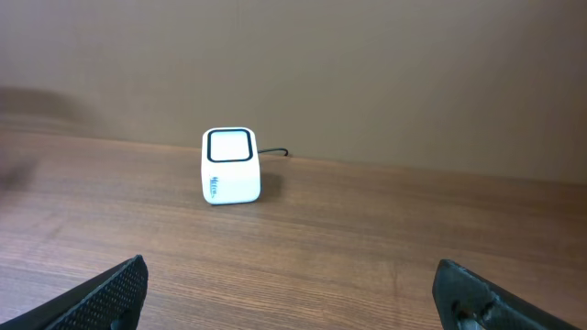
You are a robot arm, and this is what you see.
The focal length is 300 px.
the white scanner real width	8.8 cm
